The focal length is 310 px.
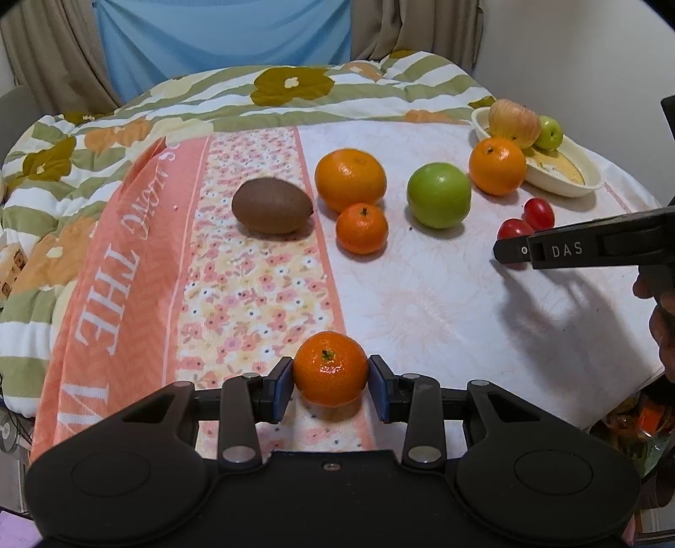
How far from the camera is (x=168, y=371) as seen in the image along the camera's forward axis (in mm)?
169

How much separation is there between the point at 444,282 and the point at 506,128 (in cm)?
25.6

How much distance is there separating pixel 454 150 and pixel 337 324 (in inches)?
10.71

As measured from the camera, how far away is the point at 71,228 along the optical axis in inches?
21.38

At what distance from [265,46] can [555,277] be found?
1516 mm

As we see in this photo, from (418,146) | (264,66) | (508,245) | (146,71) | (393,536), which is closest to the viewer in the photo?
(393,536)

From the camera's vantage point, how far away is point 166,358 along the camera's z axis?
0.570 ft

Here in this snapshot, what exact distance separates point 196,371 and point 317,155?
0.804 ft

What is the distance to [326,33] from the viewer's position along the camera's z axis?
1.11m

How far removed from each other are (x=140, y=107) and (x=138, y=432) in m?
1.30

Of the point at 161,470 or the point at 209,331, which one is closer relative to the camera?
the point at 161,470

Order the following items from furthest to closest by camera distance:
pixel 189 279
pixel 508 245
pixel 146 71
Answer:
pixel 146 71, pixel 189 279, pixel 508 245

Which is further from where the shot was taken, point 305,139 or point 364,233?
point 305,139

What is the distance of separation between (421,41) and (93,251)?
1467 millimetres

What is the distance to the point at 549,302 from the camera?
206mm

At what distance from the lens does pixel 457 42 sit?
107.8cm

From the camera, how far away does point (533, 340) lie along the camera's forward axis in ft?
0.61

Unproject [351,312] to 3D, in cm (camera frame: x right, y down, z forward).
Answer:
(1.2, 1.3, 20.2)

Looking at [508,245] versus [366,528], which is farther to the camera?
[508,245]

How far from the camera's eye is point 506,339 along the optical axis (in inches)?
7.46

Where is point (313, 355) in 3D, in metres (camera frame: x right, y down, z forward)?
(-0.008, 0.027, 0.136)

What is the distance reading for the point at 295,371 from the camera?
0.14m

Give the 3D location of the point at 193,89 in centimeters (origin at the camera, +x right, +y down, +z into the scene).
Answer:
(-49.9, -72.9, 87.7)
